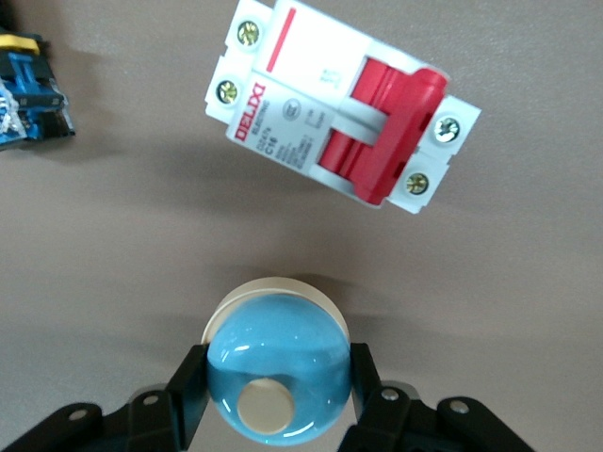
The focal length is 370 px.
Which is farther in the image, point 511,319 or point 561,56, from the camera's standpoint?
point 511,319

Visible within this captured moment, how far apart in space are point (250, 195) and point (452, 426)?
4.47 inches

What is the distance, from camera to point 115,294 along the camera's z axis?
185 mm

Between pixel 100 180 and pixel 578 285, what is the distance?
8.60 inches

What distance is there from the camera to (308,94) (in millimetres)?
87

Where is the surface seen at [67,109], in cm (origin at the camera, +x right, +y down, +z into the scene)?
(-10.5, -5.2, 16.0)

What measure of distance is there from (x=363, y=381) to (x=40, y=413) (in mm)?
207

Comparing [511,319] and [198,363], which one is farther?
[511,319]

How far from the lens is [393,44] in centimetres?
13.9

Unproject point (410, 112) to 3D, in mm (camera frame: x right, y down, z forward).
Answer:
(23, -25, 79)

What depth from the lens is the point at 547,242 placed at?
15.2 cm

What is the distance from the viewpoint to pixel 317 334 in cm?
13.2

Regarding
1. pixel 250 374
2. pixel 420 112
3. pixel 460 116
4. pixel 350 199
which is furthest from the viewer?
pixel 350 199

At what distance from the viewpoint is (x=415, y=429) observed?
10.3 cm

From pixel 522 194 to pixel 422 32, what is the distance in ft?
0.25

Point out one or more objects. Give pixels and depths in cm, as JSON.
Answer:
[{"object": "blue bell", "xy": [277, 365], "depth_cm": 12.5}, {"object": "circuit breaker", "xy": [342, 119], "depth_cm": 8.6}]

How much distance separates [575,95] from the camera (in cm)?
13.6

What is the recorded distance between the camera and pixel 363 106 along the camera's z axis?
0.276ft
